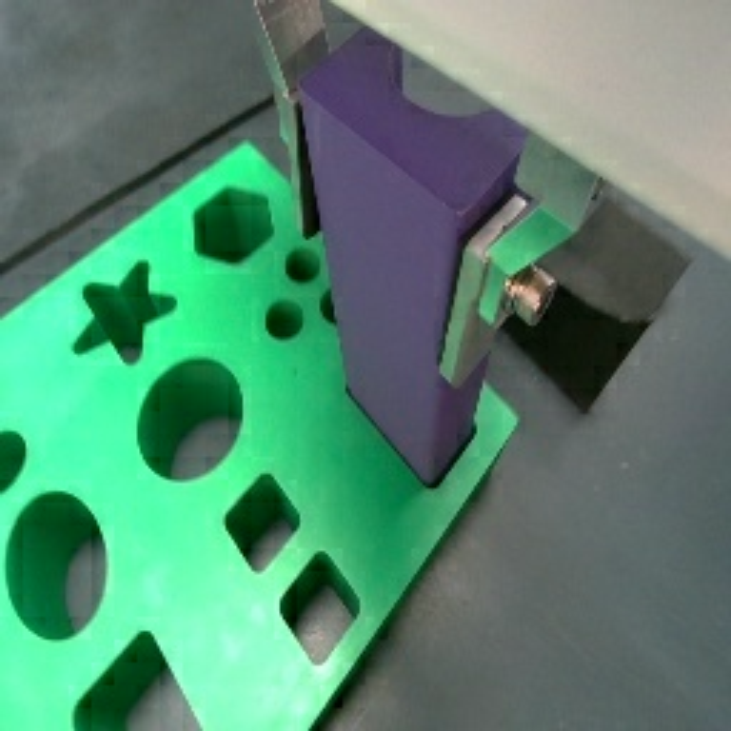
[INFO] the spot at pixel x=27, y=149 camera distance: 31.8 cm
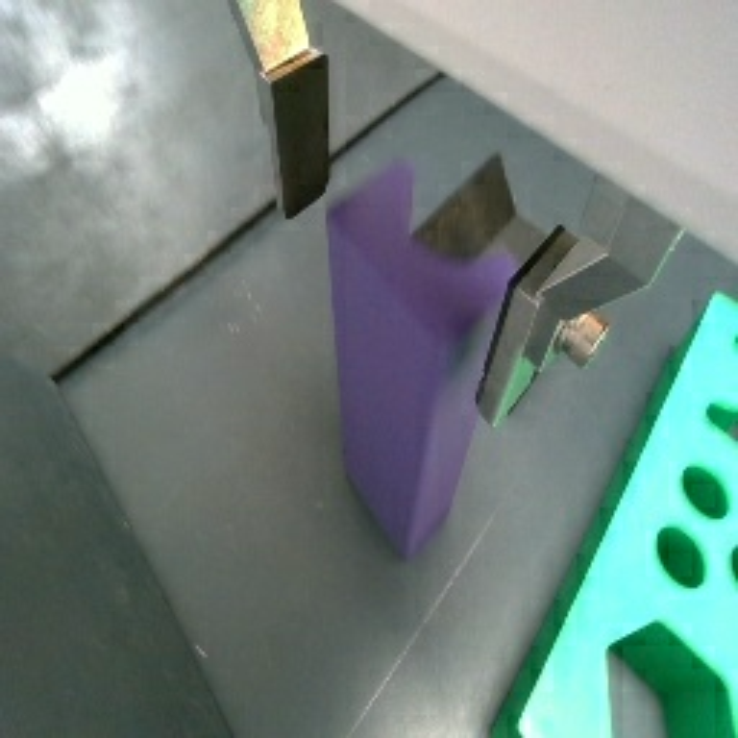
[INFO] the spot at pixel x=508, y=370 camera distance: 12.1 cm
